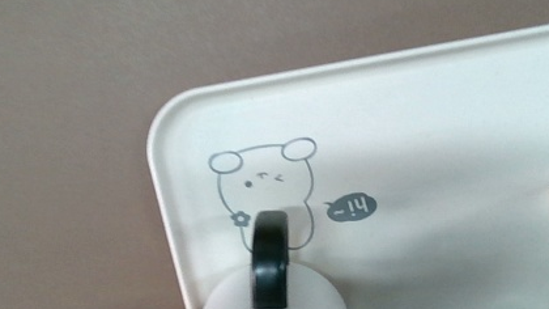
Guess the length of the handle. 4.6 cm
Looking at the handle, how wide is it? 1.6 cm
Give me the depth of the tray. 28.0 cm
